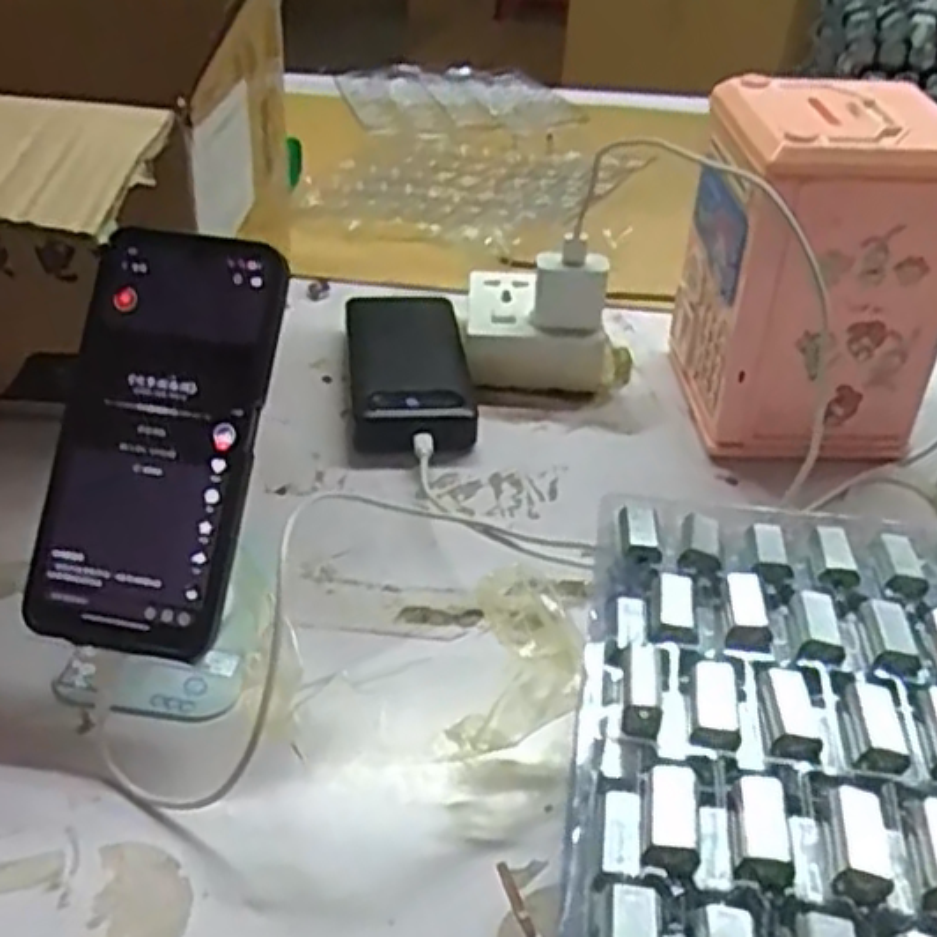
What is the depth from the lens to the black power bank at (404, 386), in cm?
66.0
